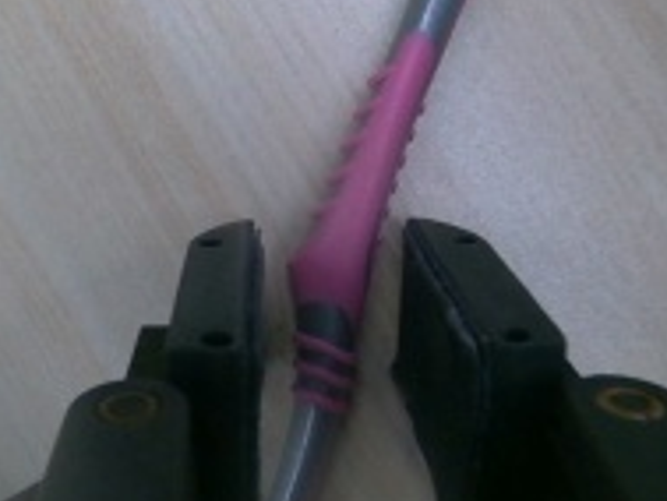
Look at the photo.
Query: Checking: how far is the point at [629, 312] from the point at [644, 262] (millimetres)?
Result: 7 millimetres
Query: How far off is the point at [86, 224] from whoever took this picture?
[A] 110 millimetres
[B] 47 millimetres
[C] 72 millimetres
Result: [A]
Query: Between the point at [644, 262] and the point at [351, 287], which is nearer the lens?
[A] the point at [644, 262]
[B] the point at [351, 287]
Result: [B]
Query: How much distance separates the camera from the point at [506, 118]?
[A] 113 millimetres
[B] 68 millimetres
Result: [A]
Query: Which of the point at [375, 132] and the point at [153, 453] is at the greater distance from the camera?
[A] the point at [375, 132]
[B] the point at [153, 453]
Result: [A]
